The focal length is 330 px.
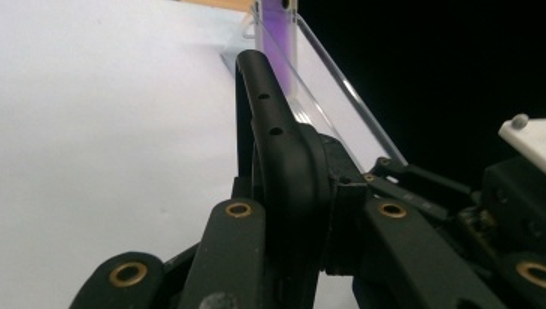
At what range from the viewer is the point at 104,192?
0.747 ft

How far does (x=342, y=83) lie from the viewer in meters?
0.553

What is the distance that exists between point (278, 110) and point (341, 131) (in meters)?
0.394

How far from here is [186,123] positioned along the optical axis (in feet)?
1.014

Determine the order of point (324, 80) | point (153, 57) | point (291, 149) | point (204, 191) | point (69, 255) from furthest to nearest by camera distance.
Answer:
point (324, 80) > point (153, 57) > point (204, 191) > point (69, 255) > point (291, 149)

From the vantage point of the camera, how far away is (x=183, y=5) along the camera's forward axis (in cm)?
40.9

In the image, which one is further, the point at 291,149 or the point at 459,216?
the point at 459,216

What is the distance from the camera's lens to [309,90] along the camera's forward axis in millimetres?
485

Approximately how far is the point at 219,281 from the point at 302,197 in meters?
0.031

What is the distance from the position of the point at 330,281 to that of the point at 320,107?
24.6cm

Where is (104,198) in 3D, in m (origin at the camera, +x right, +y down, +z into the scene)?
(-0.120, 0.031, 0.226)

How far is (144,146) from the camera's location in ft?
0.879

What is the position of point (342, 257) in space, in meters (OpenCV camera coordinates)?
(0.018, 0.027, 0.085)

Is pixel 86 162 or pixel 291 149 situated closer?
pixel 291 149

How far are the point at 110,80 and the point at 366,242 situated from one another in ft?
0.912

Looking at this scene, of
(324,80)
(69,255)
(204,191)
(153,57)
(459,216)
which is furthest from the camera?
(324,80)

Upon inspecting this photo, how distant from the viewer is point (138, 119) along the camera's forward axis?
0.279m

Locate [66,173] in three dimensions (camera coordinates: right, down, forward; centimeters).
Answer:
(-14.3, 1.3, 21.9)

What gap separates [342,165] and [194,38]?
0.349 meters

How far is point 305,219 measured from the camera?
0.078 m

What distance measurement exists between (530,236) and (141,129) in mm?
266

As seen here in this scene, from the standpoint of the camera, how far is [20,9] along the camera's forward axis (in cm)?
26.3

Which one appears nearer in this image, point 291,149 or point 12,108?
point 291,149
